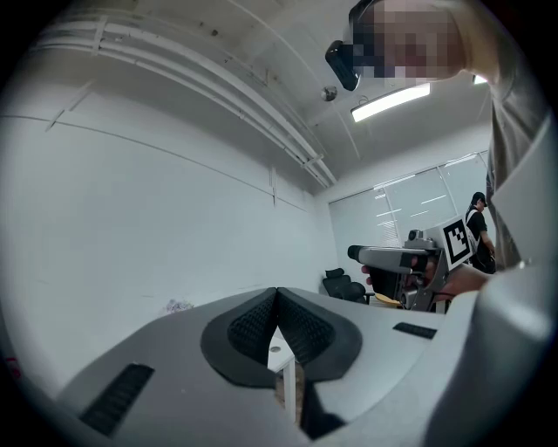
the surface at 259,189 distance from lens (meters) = 1.5
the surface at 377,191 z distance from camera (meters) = 2.0
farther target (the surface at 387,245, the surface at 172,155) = surface at 387,245
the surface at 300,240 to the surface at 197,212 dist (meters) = 1.4
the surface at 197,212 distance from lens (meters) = 0.9
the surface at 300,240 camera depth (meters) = 1.9
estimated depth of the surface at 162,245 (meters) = 0.7
